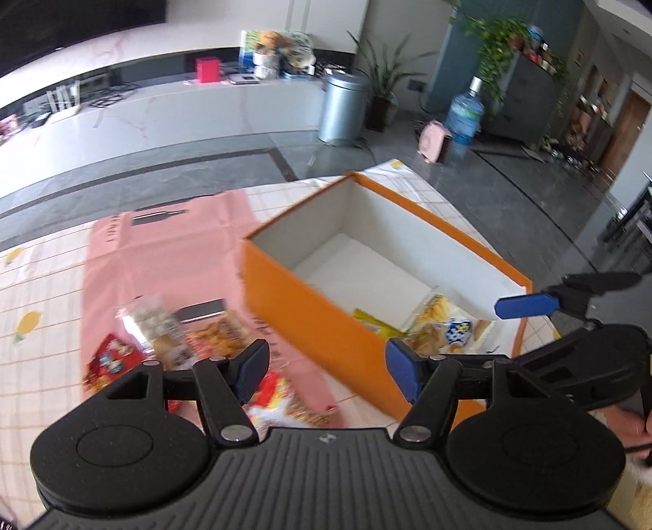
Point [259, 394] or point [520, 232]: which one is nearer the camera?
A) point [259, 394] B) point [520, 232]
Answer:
A
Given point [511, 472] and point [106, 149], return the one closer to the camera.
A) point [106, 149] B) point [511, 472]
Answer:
B
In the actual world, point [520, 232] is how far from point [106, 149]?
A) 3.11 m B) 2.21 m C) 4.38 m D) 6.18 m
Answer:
B
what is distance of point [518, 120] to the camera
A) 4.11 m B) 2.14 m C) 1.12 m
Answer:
B
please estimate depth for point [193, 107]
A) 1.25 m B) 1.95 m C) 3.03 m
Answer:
A
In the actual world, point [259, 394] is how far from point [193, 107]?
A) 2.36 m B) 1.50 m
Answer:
B
